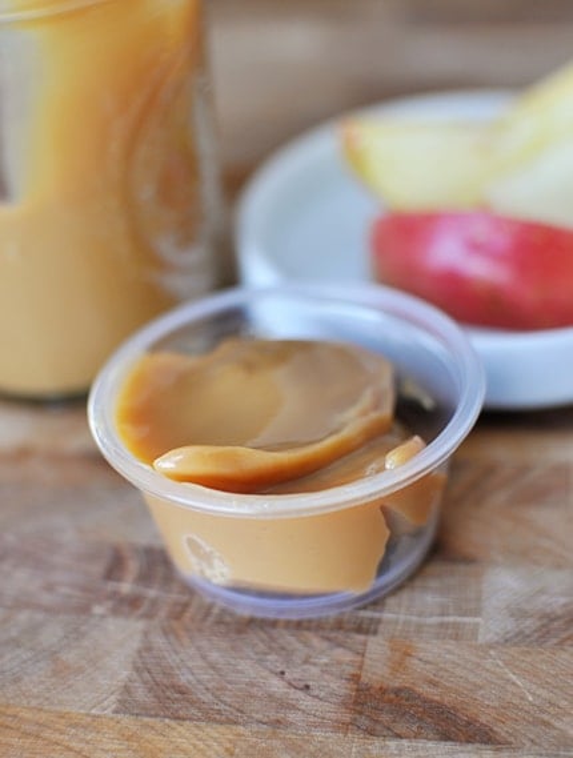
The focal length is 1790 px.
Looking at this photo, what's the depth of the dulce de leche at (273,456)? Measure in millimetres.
About 307 millimetres.
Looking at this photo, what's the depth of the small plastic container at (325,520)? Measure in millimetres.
About 303 millimetres.
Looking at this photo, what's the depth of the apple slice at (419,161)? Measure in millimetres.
About 391 millimetres.
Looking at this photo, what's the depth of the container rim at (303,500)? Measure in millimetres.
About 300 millimetres.
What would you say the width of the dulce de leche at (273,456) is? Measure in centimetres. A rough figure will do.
About 6 centimetres.
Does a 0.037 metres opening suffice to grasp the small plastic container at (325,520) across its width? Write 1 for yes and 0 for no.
0
